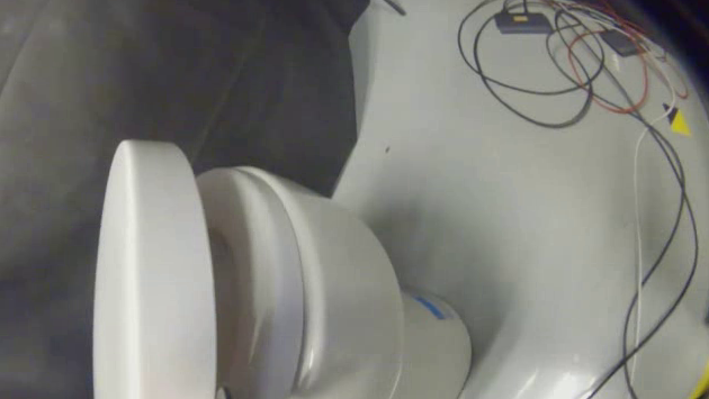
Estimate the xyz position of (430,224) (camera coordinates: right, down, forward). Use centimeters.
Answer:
(10.2, 3.2, 48.8)

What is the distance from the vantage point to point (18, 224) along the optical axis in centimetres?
42.5

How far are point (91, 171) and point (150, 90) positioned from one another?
184mm

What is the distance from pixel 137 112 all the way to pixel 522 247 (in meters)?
0.578

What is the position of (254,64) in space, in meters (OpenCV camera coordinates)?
(-0.152, -0.286, 0.615)

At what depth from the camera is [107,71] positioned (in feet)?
1.531

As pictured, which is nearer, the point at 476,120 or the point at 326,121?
the point at 476,120

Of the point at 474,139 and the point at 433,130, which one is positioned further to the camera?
the point at 433,130

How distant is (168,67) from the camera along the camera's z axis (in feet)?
1.722

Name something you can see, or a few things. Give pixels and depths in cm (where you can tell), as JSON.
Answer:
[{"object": "glossy pale floor", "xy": [504, 206], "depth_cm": 40.4}, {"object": "white toilet bowl", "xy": [335, 318]}, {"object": "black cloth wall", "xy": [55, 150], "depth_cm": 44.5}]

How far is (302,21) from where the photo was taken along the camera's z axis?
2.194 ft

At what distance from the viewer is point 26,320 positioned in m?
0.451

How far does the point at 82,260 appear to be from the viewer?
1.674ft

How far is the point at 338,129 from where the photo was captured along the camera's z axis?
724 mm

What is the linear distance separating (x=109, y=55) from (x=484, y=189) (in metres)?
0.576

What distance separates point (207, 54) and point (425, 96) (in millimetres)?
359

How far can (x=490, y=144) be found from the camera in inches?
17.68
